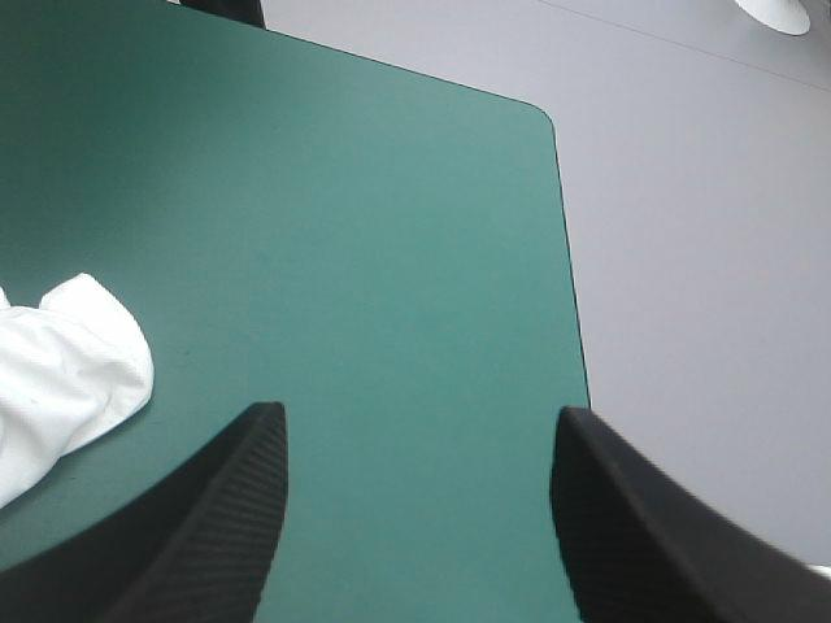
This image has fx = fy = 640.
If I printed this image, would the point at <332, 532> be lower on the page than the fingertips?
Yes.

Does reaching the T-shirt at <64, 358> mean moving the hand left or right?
I'd say left.

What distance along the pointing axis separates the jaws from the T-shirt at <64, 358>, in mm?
About 277 mm.

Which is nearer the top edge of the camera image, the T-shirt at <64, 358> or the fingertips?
The T-shirt at <64, 358> is closer to the top edge than the fingertips.

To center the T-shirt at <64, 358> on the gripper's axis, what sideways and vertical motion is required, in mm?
The gripper should go 233 mm to the left and 126 mm down.

